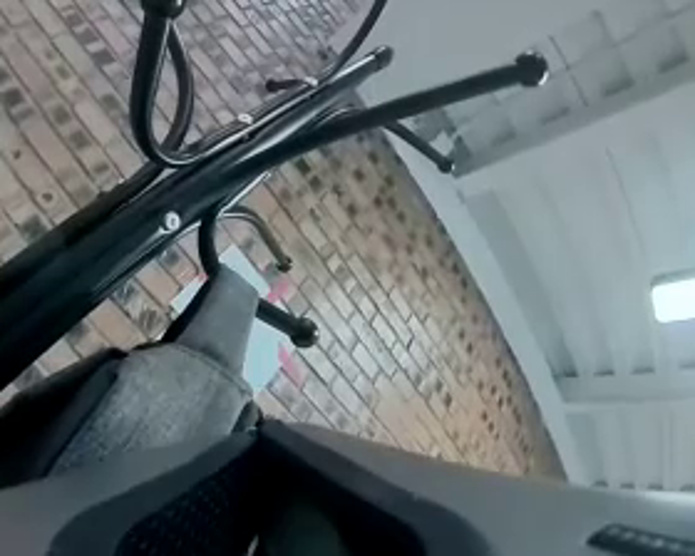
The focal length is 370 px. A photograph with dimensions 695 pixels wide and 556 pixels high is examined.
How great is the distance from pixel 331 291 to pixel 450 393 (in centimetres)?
64.0

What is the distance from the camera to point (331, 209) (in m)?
1.078

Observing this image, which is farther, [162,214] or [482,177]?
[482,177]

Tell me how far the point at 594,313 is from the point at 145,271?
2031mm

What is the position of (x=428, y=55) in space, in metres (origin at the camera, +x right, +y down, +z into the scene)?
(0.295, -0.724, 1.145)

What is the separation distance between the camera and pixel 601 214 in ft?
4.954

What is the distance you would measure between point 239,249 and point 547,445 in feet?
6.478

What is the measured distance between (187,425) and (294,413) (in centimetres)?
82.6

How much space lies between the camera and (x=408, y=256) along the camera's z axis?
4.246 feet

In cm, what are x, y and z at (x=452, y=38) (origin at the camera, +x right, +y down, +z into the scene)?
(36.5, -74.2, 107.3)

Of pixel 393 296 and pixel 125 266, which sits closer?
pixel 125 266

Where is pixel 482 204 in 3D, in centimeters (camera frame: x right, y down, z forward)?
(61.0, -31.8, 167.4)

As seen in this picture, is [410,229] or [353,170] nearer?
[353,170]

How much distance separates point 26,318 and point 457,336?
1425 millimetres

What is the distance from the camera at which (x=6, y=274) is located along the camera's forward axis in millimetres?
140

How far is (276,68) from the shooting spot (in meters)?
1.034

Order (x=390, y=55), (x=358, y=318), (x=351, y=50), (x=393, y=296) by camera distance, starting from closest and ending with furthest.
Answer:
(x=351, y=50) → (x=390, y=55) → (x=358, y=318) → (x=393, y=296)

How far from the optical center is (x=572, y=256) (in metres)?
1.705

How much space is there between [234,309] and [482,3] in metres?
1.227

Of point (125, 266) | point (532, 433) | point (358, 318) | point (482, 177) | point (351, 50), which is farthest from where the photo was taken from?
point (532, 433)

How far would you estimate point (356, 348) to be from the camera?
41.68 inches

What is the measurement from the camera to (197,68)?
0.837 metres

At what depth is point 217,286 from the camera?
7.58 inches
